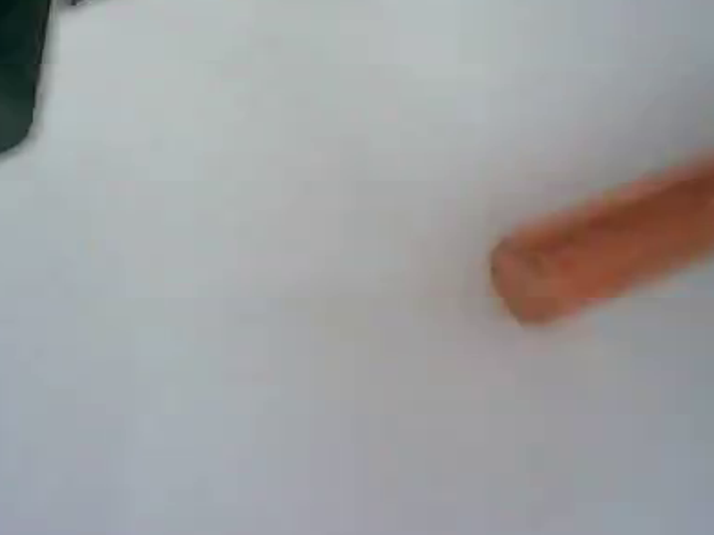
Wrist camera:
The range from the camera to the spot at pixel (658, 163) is 17.1 cm.
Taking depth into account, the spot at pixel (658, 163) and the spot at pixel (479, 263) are 4.0 cm apart.
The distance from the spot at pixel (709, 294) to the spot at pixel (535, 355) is 3.6 cm.
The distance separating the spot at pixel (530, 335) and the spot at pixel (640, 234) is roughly 3.1 cm.
